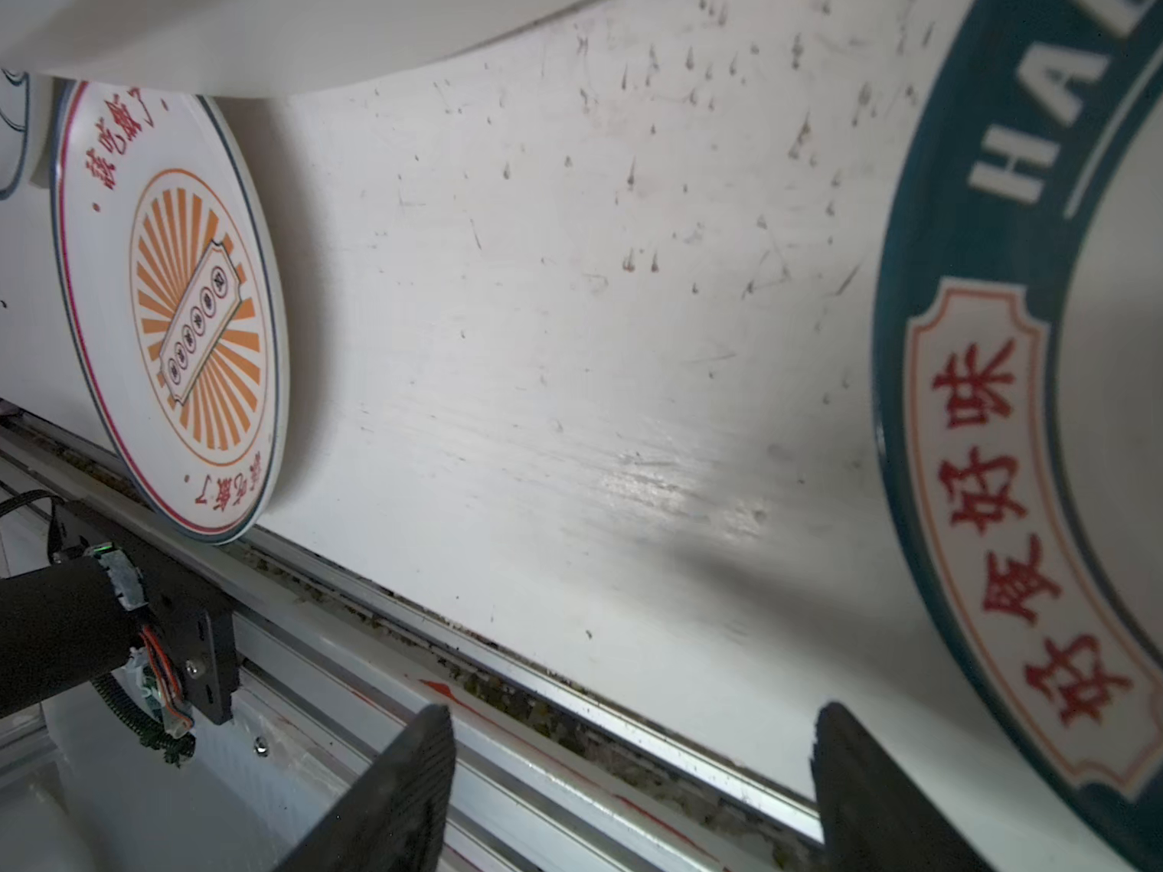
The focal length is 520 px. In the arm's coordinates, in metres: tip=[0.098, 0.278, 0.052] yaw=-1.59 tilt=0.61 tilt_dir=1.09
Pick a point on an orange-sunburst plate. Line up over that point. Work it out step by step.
Orange-sunburst plate: at (172, 309)
Spot straight below the gripper: (714, 624)
Offset right in the image: about -0.238 m
Offset up in the image: about 0.071 m
Image right, in the arm's axes = (cos(yaw), sin(yaw)) = (cos(-1.59), sin(-1.59)) = (-0.019, -1.000)
Image up, in the arm's axes = (-sin(yaw), cos(yaw)) = (1.000, -0.019)
Move = offset right * image right + offset up * image up = -0.238 * (-0.019, -1.000) + 0.071 * (1.000, -0.019) = (0.076, 0.237) m
Goal = tip + move = (0.098, 0.278) + (0.076, 0.237) = (0.174, 0.515) m
Distance to move = sqrt(0.076^2 + 0.237^2) = 0.249 m
Lined up already (within 0.02 m)? 0.249 >= 0.02, so no
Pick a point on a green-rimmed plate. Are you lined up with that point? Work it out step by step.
Green-rimmed plate: at (1017, 475)
Spot straight below the gripper: (714, 624)
Offset right in the image: about 0.054 m
Offset up in the image: about 0.045 m
Image right, in the arm's axes = (cos(yaw), sin(yaw)) = (cos(-1.59), sin(-1.59)) = (-0.019, -1.000)
Image up, in the arm's axes = (-sin(yaw), cos(yaw)) = (1.000, -0.019)
Move = offset right * image right + offset up * image up = 0.054 * (-0.019, -1.000) + 0.045 * (1.000, -0.019) = (0.044, -0.055) m
Goal = tip + move = (0.098, 0.278) + (0.044, -0.055) = (0.142, 0.223) m
Distance to move = sqrt(0.044^2 + (-0.055)^2) = 0.070 m
Lined up (within 0.02 m)? 0.070 >= 0.02, so no
